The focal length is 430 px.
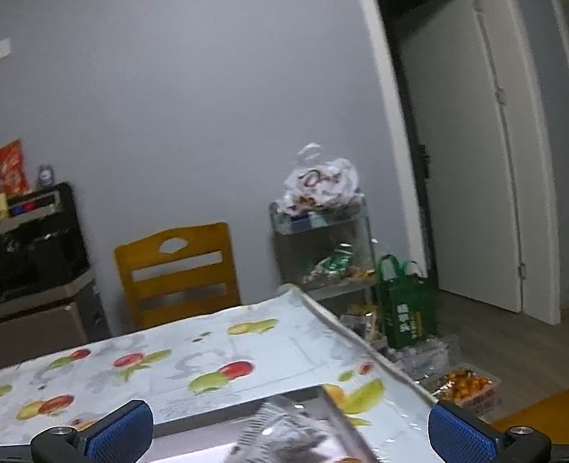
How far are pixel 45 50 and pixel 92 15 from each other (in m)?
0.240

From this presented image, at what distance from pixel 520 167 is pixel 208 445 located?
232.4 cm

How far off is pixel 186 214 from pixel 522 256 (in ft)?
6.176

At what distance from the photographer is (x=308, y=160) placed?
1517 mm

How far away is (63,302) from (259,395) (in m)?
1.039

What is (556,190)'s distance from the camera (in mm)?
1987

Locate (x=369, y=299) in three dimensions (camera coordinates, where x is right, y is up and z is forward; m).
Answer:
(0.339, -0.265, 1.674)

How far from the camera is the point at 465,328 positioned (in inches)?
90.30

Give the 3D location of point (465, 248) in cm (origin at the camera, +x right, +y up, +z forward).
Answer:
(119.9, -8.4, 268.7)

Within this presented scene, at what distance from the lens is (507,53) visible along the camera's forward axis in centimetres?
200.8

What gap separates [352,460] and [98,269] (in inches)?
60.16

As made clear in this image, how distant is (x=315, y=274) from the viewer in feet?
5.234

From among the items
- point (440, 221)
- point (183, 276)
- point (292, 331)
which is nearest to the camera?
point (292, 331)

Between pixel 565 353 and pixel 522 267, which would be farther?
pixel 522 267

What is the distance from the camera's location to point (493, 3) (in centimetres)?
197.2

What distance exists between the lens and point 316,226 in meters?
1.503

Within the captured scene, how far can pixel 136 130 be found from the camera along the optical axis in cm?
158.6

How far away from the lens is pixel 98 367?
0.663 metres

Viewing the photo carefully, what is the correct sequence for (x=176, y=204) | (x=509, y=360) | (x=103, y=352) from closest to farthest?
(x=103, y=352)
(x=176, y=204)
(x=509, y=360)

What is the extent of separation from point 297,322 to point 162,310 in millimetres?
952

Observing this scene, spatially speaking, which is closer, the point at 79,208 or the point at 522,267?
the point at 79,208

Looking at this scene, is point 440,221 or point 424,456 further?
point 440,221

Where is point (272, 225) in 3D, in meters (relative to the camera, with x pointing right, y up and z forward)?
(-0.045, 0.024, 1.677)
